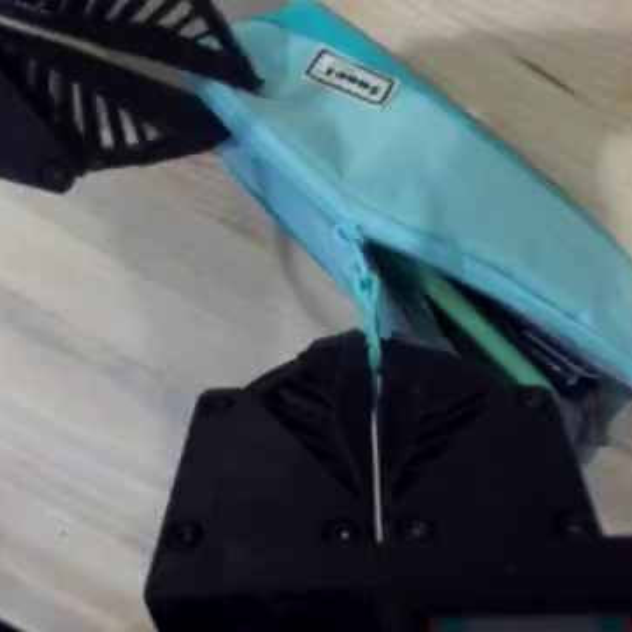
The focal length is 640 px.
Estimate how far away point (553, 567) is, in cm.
10.7
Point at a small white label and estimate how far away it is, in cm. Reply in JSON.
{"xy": [334, 69], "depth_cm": 24.7}
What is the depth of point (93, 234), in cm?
32.7
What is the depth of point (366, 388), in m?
0.172
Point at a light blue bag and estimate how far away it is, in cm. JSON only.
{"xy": [373, 167], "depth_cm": 22.4}
